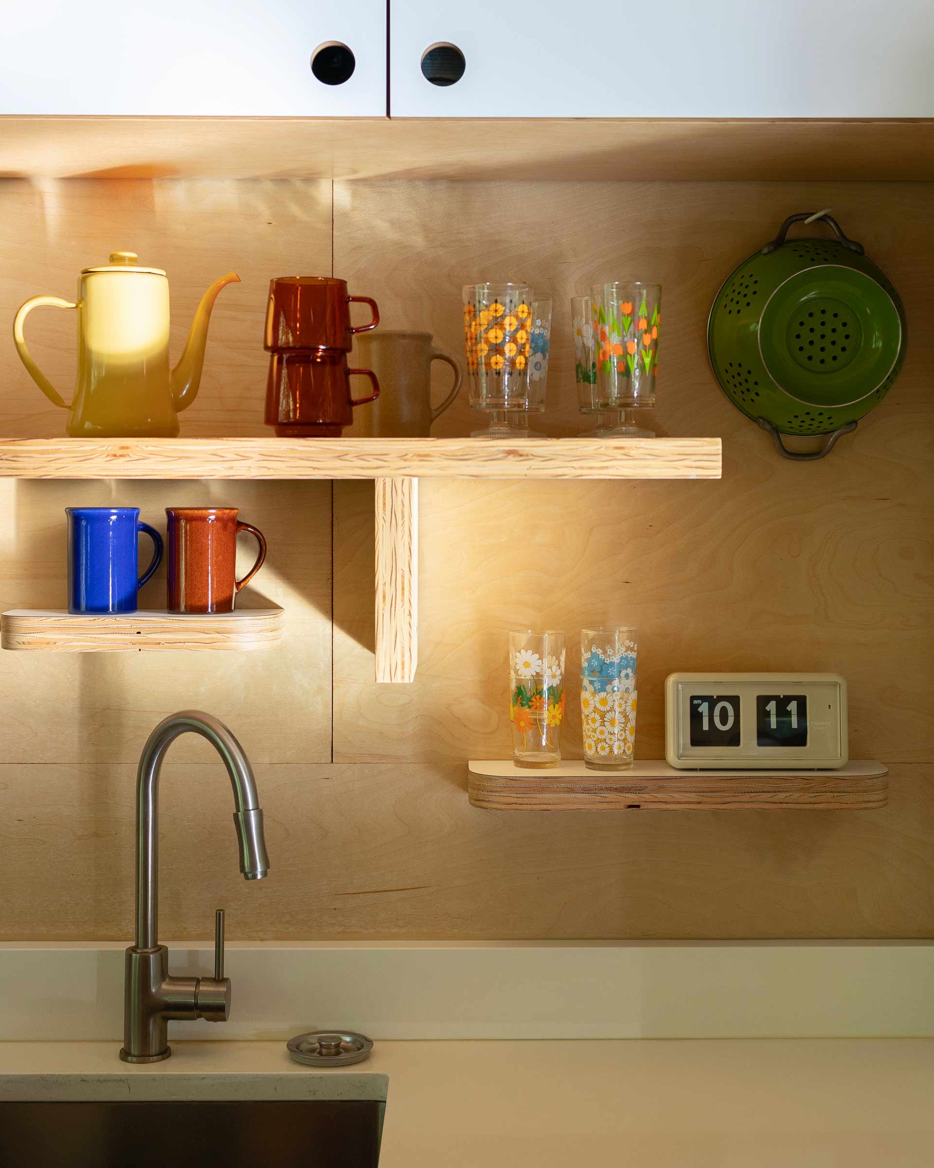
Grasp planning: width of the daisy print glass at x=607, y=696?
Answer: 0.2 ft
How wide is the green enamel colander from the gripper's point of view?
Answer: 0.7 ft
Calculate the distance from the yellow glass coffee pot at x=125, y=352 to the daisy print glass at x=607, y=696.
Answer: 1.9 ft
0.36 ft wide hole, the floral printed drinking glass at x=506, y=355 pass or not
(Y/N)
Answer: Y
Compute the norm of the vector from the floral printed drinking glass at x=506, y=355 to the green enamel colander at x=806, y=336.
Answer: 1.0 ft
